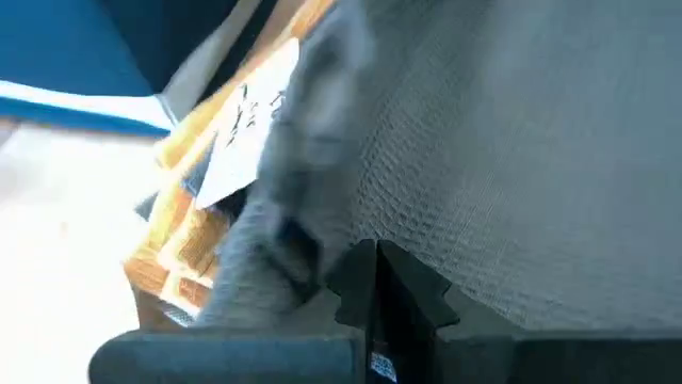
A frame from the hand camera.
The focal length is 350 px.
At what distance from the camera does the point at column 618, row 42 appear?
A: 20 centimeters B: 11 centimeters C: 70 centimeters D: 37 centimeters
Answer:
A
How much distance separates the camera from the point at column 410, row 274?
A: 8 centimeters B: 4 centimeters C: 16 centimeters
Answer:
A
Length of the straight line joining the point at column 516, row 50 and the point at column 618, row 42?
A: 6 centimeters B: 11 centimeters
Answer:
A
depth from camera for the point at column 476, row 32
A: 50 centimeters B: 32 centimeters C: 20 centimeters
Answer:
C
